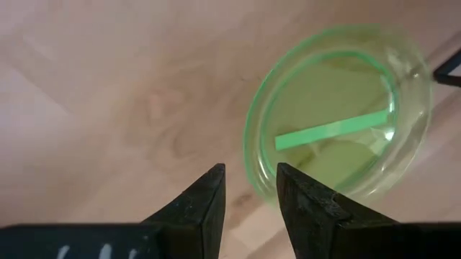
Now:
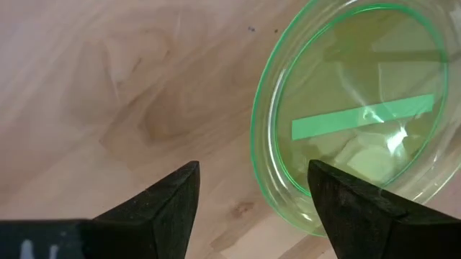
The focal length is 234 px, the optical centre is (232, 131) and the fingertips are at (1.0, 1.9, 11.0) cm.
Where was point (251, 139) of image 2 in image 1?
[244, 152]
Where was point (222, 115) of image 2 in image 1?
[224, 136]
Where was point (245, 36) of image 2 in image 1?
[238, 84]
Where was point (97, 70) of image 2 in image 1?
[142, 114]
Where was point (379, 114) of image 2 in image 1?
[342, 128]
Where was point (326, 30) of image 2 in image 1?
[296, 74]
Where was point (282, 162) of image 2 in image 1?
[269, 166]
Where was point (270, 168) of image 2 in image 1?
[260, 172]
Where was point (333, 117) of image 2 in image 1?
[305, 133]
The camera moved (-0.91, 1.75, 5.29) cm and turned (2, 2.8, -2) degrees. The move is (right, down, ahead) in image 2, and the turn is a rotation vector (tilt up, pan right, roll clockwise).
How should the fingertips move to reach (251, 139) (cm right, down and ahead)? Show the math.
Match in image 1: (244, 152)
Lens distortion: small
Corrected for the turn = (244, 152) rotated by (-2, -2.8, 2) degrees = (232, 160)
Disparity in y = 160 - 139 = 21 px
Pixels from centre = 160 - 131 = 29 px
Depth = (focal length * move down - pixels from centre * move ahead) / disparity = (234 * 1.75 - 29 * 5.29) / 21 = (409.5 - 153.41) / 21 = 256.09 / 21 = 12.2 cm
Right of the camera = (x - centre x) * depth / focal length = (251 - 232) * 12.2 / 234 = 1.0 cm
Down from the camera = (y - centre y) * depth / focal length = (139 - 131) * 12.2 / 234 = 0.4 cm
Offset = (right, down, depth) - fingertips = (1.0, 0.4, 12.2) - (1.0, 1.9, 11.0) = (0.0, -1.5, 1.2) cm
Between the fingers? no
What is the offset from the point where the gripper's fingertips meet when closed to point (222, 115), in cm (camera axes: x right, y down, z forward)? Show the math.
Match in image 1: (224, 136)
Lens distortion: small
Corrected for the turn = (224, 136) rotated by (-2, -2.8, 2) degrees = (212, 144)
Disparity in y = 144 - 115 = 29 px
Pixels from centre = 144 - 131 = 13 px
Depth = (focal length * move down - pixels from centre * move ahead) / disparity = (234 * 1.75 - 13 * 5.29) / 29 = (409.5 - 68.77) / 29 = 340.73 / 29 = 11.7 cm
Right of the camera = (x - centre x) * depth / focal length = (222 - 232) * 11.7 / 234 = -0.5 cm
Down from the camera = (y - centre y) * depth / focal length = (115 - 131) * 11.7 / 234 = -0.8 cm
Offset = (right, down, depth) - fingertips = (-0.5, -0.8, 11.7) - (1.0, 1.9, 11.0) = (-1.5, -2.7, 0.7) cm
Between the fingers? no
